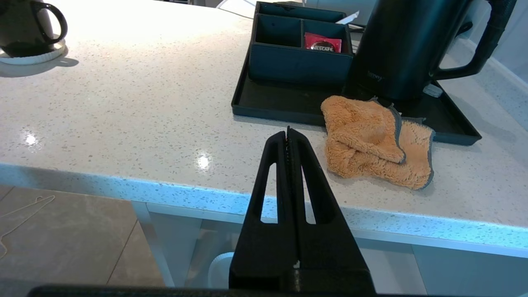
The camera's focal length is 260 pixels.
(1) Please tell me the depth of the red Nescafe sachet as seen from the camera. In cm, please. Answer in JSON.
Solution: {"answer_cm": 44}
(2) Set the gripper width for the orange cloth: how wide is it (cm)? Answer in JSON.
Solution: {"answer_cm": 12}
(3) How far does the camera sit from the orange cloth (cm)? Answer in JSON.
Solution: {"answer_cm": 29}
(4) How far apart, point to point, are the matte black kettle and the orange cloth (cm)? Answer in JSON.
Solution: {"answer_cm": 19}
